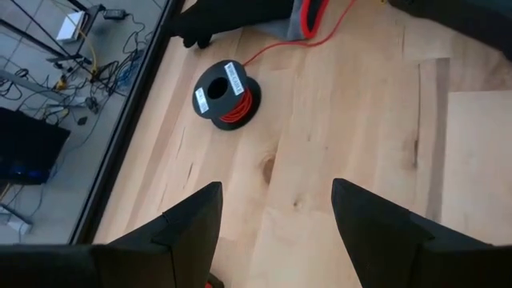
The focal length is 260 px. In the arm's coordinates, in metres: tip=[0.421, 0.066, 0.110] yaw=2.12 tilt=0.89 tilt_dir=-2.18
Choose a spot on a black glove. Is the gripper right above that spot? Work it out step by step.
Black glove: at (214, 16)
Spot straight below the gripper: (336, 227)
Offset right in the picture ≈ -0.104 m
Offset up in the picture ≈ 0.249 m
Picture right, in the arm's axes = (cos(yaw), sin(yaw)) = (cos(2.12), sin(2.12)) = (-0.522, 0.853)
Picture up, in the arm's axes = (-sin(yaw), cos(yaw)) = (-0.853, -0.522)
Move = offset right × picture right + offset up × picture up = -0.104 × (-0.522, 0.853) + 0.249 × (-0.853, -0.522) = (-0.158, -0.219) m
Goal = tip + move = (0.421, 0.066) + (-0.158, -0.219) = (0.263, -0.153) m
Length of the move = √((-0.158)² + (-0.219)²) = 0.270 m
Lined up (within 0.02 m)? 0.270 ≥ 0.02, so no
